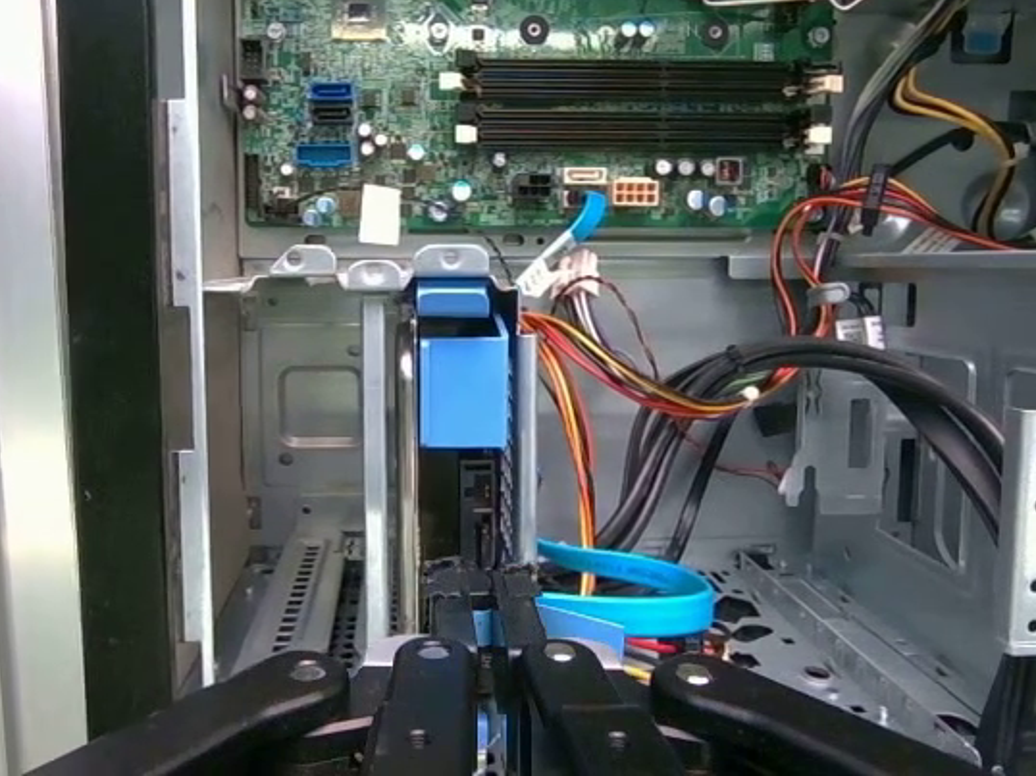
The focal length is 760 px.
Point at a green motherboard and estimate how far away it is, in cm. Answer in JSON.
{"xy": [476, 39], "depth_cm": 31.5}
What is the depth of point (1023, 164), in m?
0.327
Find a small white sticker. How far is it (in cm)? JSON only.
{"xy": [378, 203], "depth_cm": 26.8}
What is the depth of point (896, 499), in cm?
33.7
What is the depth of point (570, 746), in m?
0.084
